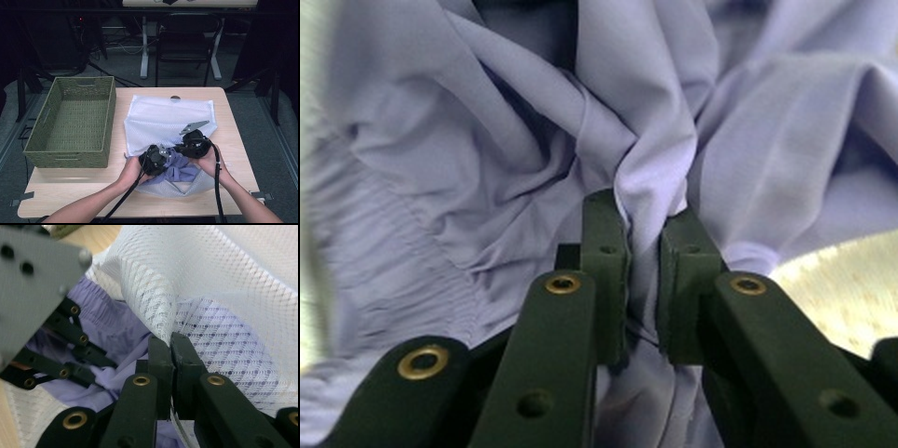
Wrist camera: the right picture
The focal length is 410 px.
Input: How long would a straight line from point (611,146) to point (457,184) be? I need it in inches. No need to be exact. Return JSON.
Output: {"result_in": 2}
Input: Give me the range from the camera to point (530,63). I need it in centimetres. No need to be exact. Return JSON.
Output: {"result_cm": 10}
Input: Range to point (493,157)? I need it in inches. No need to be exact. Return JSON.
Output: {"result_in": 5}
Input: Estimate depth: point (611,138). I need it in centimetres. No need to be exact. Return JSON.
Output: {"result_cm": 10}
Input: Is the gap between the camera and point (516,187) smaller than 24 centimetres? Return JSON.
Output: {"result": true}
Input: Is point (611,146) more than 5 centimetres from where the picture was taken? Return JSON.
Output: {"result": true}
